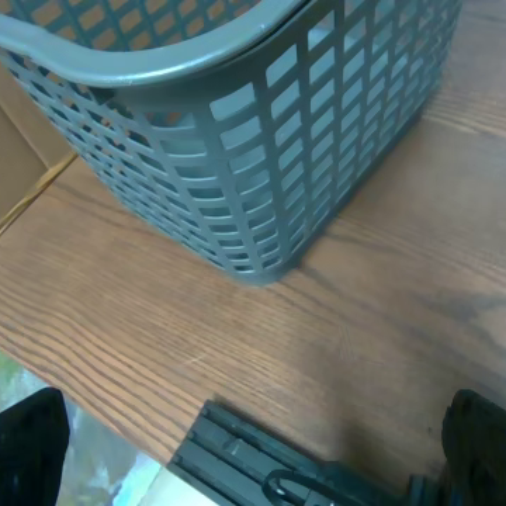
<question>What's the vertical misalignment between the gripper heading and the basket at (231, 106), seen in the wrist cam? Measure in centimetres. Answer in JSON. Positive means down.</question>
<answer>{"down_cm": -3.7}</answer>
<question>Along the tool's pointing axis, how far past the tip is the basket? Measure in centimetres. Answer in JSON.</question>
<answer>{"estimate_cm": 17.3}</answer>
<question>Relative to the gripper, how far over to the left or right is the basket? Measure in centimetres. Answer in JSON. Count right as positive.</question>
<answer>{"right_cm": -1.0}</answer>
